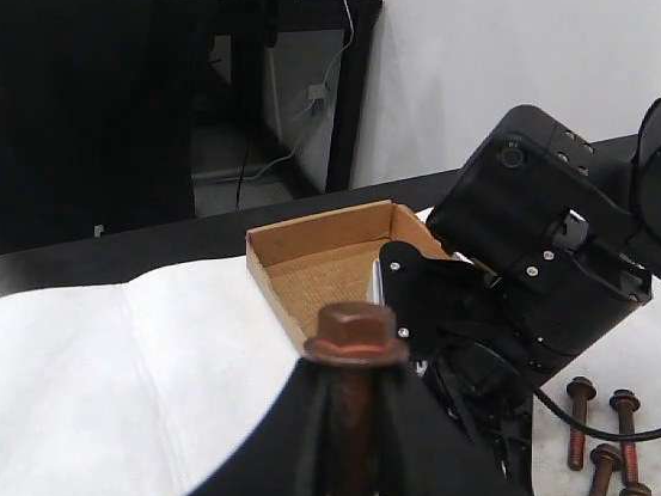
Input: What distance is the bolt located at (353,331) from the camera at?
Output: It's about 106 mm away.
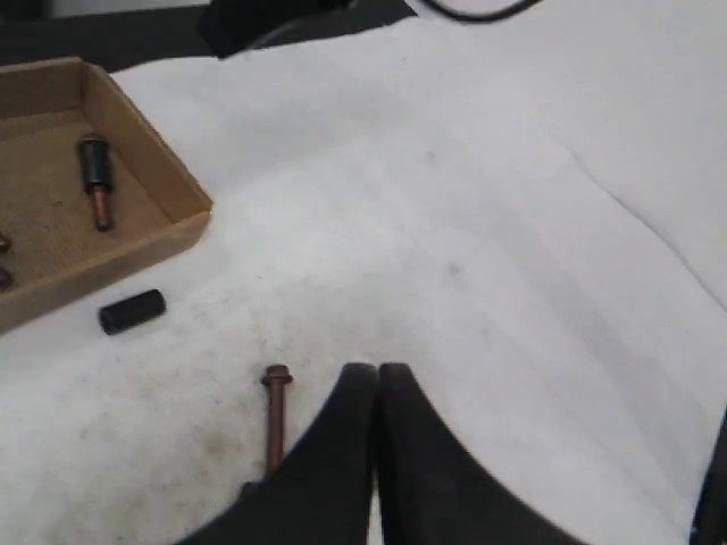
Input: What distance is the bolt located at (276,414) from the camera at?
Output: It's about 343 mm away.
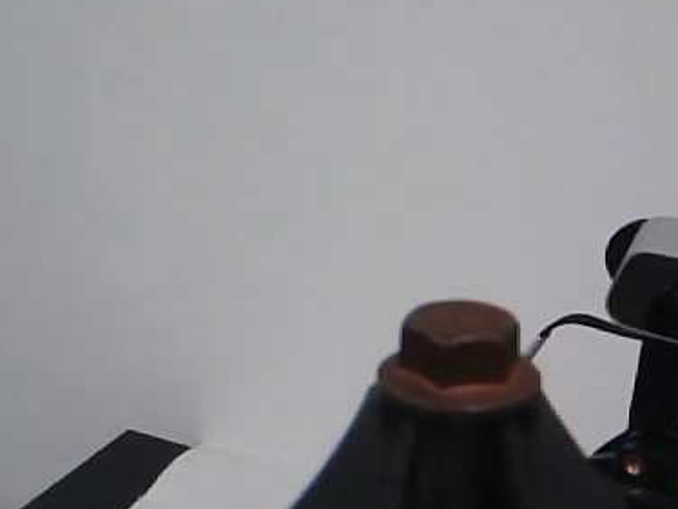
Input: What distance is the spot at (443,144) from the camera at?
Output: It's about 646 mm away.
